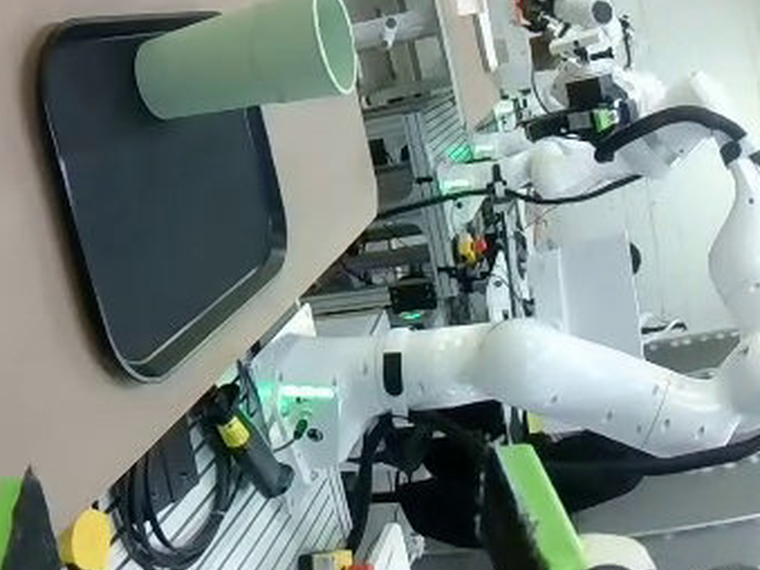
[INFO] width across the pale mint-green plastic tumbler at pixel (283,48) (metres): 0.069
